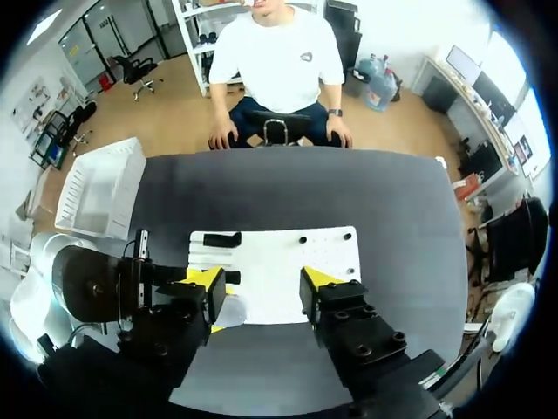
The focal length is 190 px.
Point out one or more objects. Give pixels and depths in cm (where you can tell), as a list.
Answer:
- board [288,263]: 29.0 cm
- case [233,309]

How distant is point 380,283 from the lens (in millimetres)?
267

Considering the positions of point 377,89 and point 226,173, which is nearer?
point 226,173

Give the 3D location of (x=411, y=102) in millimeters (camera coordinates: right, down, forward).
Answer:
(1871, -1318, 1587)

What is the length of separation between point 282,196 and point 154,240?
0.274 metres

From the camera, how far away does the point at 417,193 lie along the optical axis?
330 mm

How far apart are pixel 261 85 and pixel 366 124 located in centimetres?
120.6

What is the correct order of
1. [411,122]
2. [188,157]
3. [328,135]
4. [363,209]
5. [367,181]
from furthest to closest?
[411,122]
[328,135]
[188,157]
[367,181]
[363,209]

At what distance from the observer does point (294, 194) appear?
1.128 ft

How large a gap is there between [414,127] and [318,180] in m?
1.975

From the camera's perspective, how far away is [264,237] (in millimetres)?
308

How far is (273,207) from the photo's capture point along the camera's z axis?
33.6 centimetres

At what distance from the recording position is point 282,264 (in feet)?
0.951

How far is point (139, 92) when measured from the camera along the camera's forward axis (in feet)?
6.386

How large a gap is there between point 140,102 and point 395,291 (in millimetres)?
2974

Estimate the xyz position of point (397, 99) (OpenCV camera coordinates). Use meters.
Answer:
(1.517, -1.223, 1.529)

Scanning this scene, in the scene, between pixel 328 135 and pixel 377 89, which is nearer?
pixel 328 135

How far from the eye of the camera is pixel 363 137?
4.397 ft
